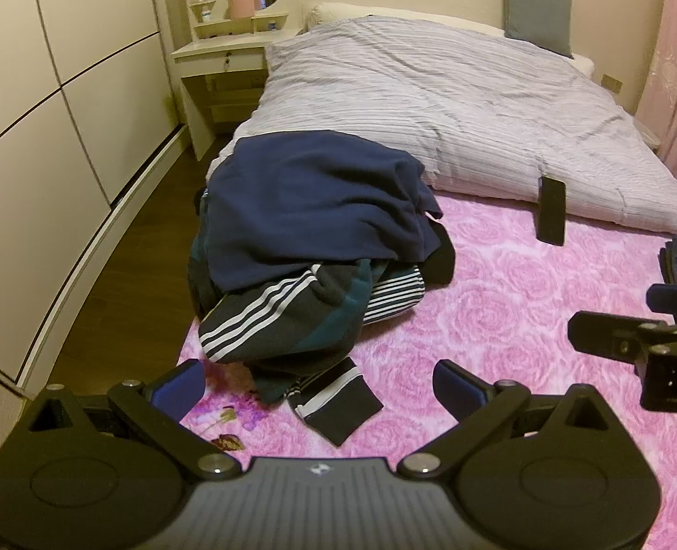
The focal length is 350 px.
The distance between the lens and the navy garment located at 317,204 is 45.6cm.
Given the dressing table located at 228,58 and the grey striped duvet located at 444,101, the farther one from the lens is the dressing table.
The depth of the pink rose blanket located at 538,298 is 60.9cm.
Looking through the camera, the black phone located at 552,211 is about 70.9cm away.
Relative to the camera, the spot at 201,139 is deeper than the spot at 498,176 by 132.3cm.
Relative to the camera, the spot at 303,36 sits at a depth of 132.1cm.
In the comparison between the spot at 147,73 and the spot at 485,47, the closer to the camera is the spot at 485,47.
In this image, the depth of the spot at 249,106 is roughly 201.8cm.
